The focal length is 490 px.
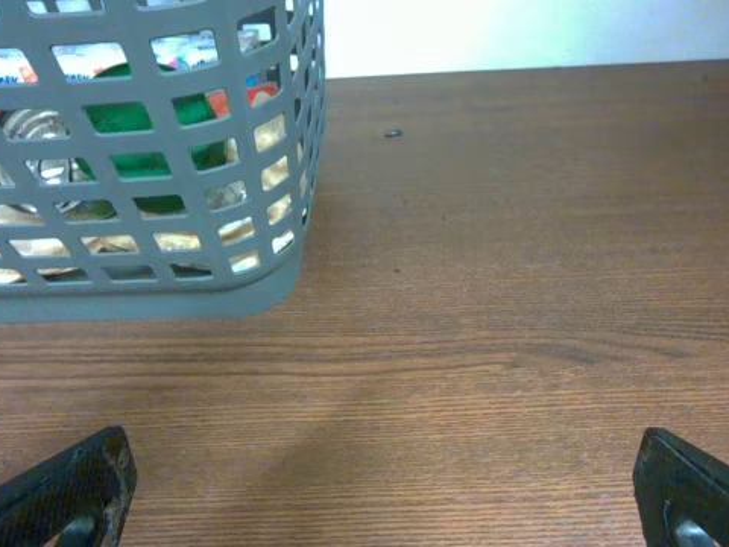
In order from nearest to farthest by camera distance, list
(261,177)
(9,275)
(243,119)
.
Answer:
(243,119)
(261,177)
(9,275)

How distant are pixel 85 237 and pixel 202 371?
0.094 meters

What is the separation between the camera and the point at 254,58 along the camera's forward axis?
20.0 cm

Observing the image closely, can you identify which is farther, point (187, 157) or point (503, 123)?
point (503, 123)

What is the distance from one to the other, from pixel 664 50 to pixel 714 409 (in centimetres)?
48.7

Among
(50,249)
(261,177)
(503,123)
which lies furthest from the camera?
(503,123)

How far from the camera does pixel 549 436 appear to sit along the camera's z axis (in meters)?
0.240

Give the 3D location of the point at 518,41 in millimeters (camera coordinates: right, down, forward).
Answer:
(176, -264, 550)

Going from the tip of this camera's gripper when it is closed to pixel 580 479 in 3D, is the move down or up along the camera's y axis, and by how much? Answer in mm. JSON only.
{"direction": "down", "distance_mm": 61}

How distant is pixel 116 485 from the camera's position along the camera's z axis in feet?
0.298

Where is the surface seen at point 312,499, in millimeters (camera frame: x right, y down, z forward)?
(-24, 104, 228)

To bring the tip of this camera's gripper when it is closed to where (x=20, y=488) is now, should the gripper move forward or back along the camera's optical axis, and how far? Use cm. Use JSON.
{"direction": "back", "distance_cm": 2.4}

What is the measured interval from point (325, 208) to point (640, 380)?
24.8 centimetres

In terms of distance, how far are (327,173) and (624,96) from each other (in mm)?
333

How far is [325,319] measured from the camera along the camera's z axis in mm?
306

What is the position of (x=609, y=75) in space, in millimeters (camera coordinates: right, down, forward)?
(280, -226, 546)

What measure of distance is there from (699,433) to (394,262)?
20.0cm

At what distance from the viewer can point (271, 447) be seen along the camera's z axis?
0.248 metres

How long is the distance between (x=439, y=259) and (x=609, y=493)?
175 millimetres

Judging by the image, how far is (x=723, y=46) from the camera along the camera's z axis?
0.552 metres

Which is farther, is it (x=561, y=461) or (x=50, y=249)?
(x=50, y=249)

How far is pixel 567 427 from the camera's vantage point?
9.57 inches

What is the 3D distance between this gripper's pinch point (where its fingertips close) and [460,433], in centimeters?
16.4

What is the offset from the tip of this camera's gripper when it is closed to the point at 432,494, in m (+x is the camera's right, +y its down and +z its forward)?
(0.027, 0.067, 0.130)

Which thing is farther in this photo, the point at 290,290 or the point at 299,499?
the point at 290,290

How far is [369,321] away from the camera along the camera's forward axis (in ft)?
0.993

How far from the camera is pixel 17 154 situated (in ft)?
0.714
